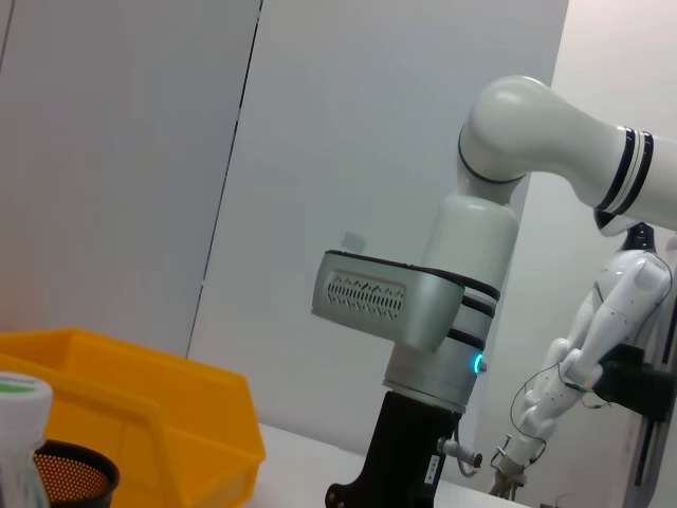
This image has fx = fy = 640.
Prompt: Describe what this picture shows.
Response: A white and grey robot arm with a black lower part reaches down near a yellow bin, a black mesh container and a white-capped container, with another white robot arm in the background by pale walls.

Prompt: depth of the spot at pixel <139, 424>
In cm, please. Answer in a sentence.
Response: The camera depth at the spot at pixel <139, 424> is 44 centimeters.

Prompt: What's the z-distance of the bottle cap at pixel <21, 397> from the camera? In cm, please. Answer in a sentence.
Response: The depth of the bottle cap at pixel <21, 397> is 22 centimeters.

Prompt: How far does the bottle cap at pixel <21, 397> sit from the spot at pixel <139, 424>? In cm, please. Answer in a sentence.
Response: From the spot at pixel <139, 424> to the bottle cap at pixel <21, 397> it is 23 centimeters.

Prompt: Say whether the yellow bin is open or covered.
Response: The yellow bin is open at the top, with no lid on it.

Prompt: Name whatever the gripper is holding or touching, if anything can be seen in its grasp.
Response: Nothing visible in its grasp

